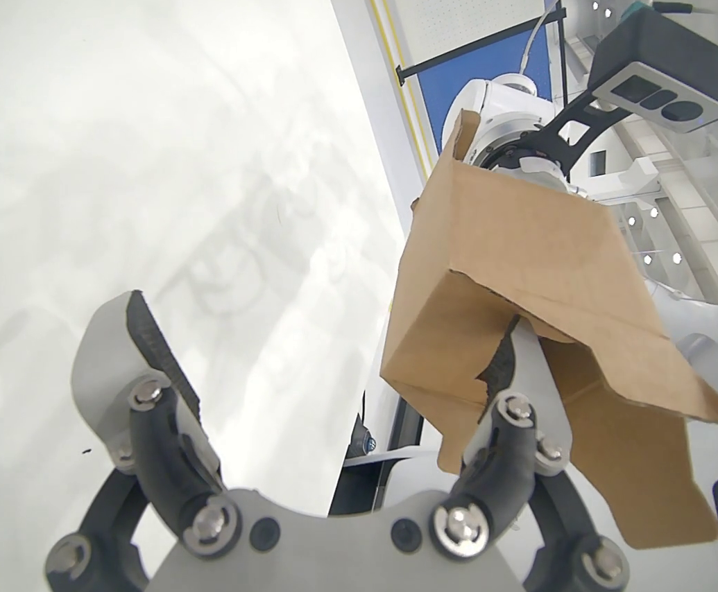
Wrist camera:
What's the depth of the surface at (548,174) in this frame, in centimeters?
around 22.7cm
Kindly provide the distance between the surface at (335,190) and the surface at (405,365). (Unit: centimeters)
around 35.9cm
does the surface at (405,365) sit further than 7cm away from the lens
yes
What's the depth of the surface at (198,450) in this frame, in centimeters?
around 7.1cm
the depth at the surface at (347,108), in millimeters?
around 514mm
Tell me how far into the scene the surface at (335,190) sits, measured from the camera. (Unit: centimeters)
around 46.4cm
